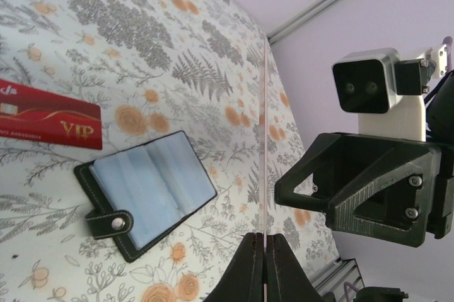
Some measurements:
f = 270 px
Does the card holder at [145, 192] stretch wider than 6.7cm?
yes
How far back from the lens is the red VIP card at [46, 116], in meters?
0.247m
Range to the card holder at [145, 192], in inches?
11.3in
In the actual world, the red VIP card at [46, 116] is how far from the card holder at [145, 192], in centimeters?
11.4cm
